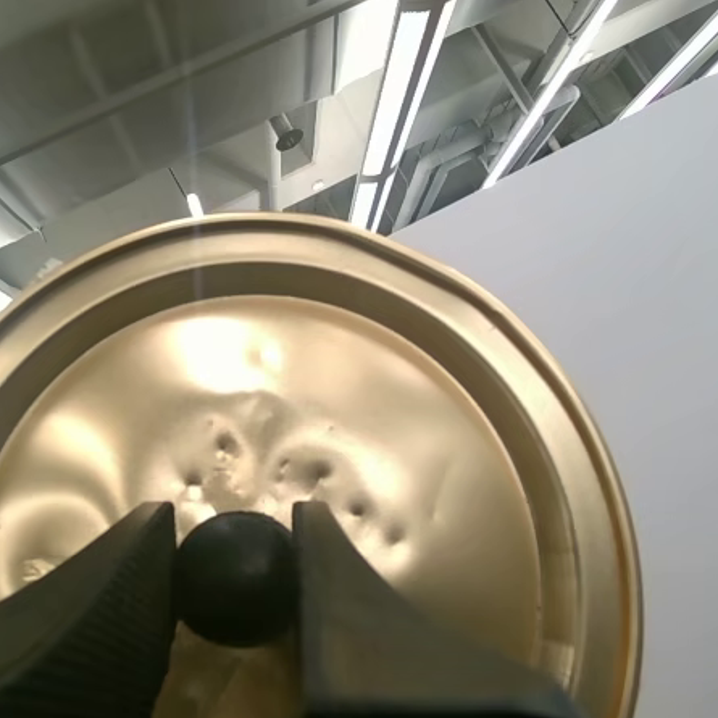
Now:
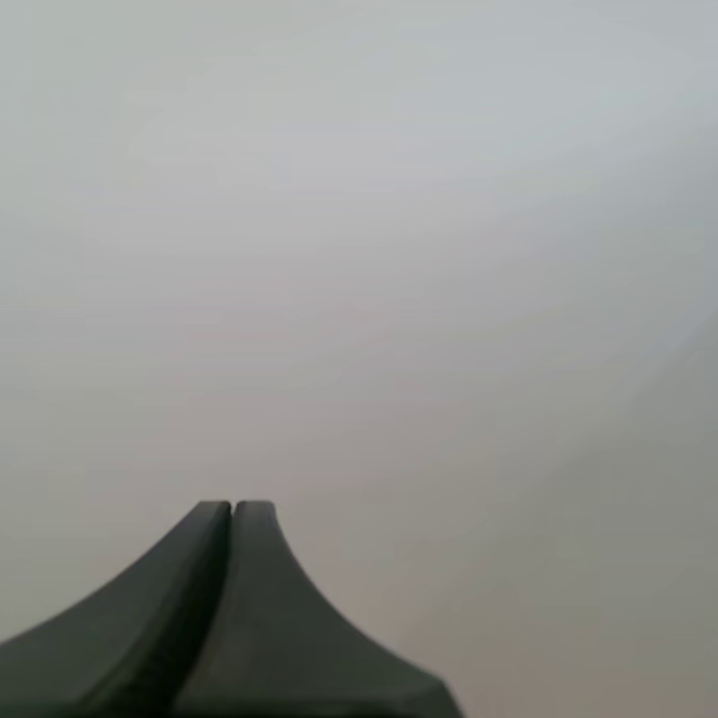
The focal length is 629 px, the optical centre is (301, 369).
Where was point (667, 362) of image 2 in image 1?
out of view
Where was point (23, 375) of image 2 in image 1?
out of view
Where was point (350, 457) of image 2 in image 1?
out of view
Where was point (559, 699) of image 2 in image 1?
out of view
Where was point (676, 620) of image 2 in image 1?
out of view
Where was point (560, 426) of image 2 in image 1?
out of view
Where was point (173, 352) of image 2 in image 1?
out of view
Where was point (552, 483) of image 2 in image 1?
out of view
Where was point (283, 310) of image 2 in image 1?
out of view
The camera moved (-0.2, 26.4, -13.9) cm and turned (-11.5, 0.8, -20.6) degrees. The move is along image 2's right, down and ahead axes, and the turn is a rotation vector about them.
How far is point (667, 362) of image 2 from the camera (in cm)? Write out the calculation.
In image 1: out of view, so can't triangulate
Depth by eye ≈ 54.2 cm
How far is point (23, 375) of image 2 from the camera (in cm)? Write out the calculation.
In image 1: out of view, so can't triangulate
Depth by eye ≈ 51.7 cm
